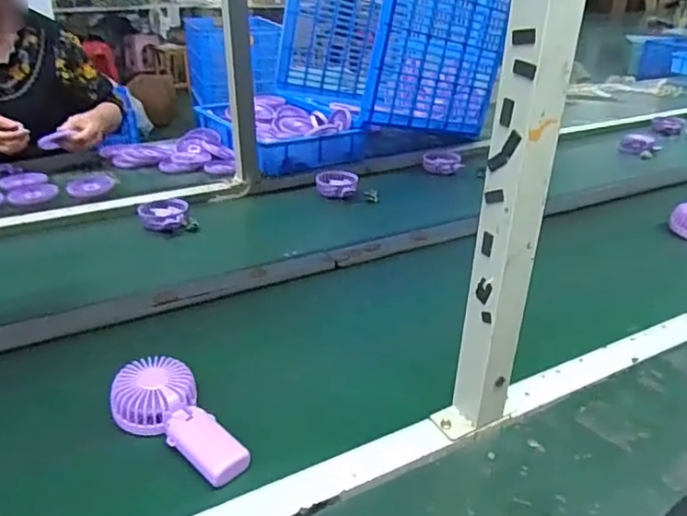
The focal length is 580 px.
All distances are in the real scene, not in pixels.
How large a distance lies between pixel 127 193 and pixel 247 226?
0.318 m

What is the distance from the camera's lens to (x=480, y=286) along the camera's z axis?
1.872 feet

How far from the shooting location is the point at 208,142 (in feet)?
5.023

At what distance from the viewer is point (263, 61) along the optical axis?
181.6 centimetres

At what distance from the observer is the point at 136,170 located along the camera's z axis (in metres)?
1.429

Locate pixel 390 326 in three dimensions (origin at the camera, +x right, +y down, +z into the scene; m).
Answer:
(0.065, 0.096, 0.816)

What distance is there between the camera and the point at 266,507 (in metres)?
0.538

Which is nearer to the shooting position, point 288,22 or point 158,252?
point 158,252

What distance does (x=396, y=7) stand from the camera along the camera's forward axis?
140.0cm

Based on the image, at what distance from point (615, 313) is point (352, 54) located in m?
1.222

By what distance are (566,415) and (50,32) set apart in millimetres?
1516

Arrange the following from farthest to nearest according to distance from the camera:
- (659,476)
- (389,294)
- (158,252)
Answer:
(158,252) → (389,294) → (659,476)

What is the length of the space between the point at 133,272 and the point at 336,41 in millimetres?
1231

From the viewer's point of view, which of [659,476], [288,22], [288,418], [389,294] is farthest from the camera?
[288,22]

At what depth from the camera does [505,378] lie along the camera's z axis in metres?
0.615

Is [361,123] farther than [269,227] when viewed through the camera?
Yes

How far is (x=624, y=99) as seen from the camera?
2464mm

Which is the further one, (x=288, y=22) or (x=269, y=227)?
(x=288, y=22)

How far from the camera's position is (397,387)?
0.777 metres

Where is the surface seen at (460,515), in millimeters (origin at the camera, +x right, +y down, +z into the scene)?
(108, 237, 540)

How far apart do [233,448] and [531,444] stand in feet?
1.030

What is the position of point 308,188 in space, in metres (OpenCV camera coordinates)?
(-0.084, -0.164, 1.378)

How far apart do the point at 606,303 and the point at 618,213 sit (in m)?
0.378
